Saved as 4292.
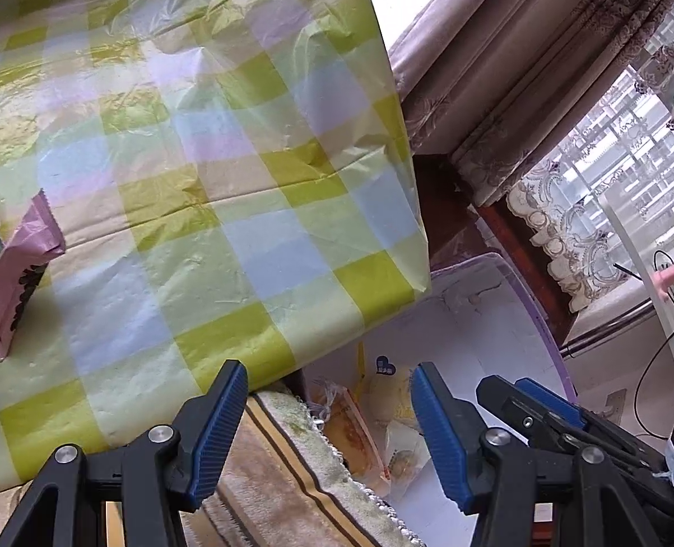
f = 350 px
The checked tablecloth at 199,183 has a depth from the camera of 218 mm.
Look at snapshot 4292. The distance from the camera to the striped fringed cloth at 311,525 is 110 mm.
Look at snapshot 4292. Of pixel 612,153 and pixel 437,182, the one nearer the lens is pixel 612,153.
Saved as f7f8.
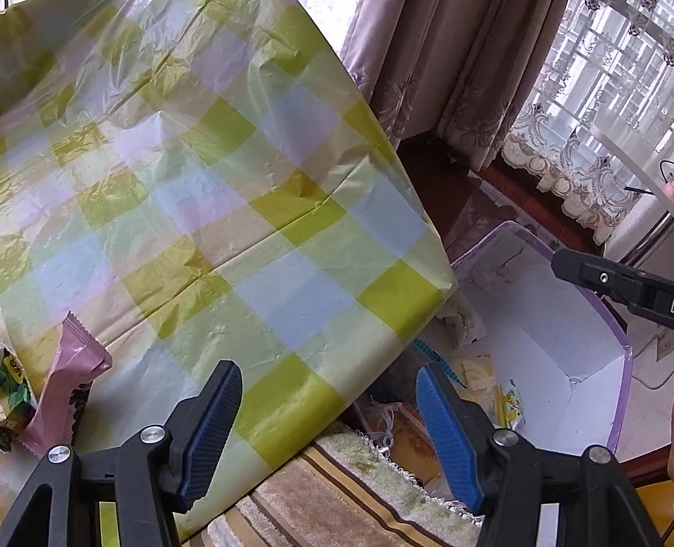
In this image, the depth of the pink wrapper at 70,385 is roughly 129 mm.
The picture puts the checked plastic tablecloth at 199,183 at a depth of 257 mm.
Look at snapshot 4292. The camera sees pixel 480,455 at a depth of 69 mm.
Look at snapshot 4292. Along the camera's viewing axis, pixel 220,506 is 102 mm out.
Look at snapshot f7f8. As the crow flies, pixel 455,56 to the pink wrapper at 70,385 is 1582 mm.
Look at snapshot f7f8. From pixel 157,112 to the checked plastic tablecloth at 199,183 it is 120 mm.
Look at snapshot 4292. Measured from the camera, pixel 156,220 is 191 mm away.
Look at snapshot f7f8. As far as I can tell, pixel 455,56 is 1197 mm from the camera.
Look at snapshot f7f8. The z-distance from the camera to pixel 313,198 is 276 mm.
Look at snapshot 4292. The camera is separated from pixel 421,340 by 423 mm.
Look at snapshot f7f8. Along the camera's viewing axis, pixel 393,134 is 1152 mm out.
